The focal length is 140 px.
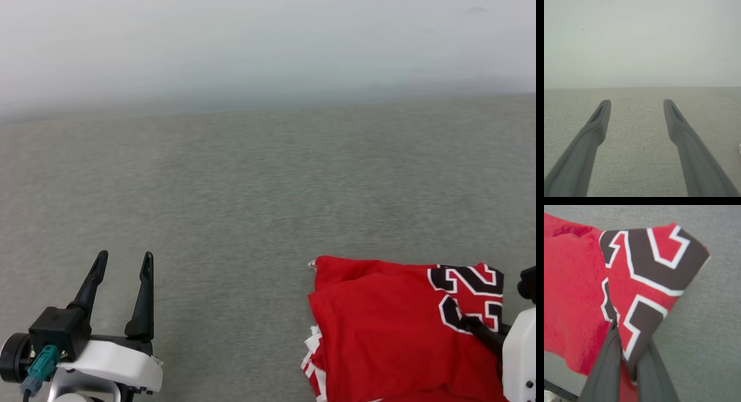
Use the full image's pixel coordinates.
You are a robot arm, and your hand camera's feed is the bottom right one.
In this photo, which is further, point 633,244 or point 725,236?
point 725,236

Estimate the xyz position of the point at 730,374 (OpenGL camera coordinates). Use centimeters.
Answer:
(8.8, -7.2, -14.3)

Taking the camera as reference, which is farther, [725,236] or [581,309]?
[725,236]

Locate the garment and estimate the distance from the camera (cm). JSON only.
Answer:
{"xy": [556, 287], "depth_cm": 12.3}

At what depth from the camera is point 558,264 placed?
12.2cm

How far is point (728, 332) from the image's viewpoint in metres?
0.148

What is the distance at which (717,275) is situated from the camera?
0.157m

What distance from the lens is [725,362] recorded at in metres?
0.145

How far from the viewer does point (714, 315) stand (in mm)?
151

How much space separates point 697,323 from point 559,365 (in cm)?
18.2

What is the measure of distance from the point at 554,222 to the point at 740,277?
22.0cm

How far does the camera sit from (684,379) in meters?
0.147

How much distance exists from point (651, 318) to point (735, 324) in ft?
0.406

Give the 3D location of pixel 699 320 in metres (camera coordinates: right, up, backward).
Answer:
(0.061, -0.018, -0.152)

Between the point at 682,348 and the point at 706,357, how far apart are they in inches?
0.97

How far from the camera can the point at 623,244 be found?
7.5 centimetres

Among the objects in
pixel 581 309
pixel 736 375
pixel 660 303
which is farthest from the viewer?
pixel 736 375

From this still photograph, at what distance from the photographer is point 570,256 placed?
4.66 inches
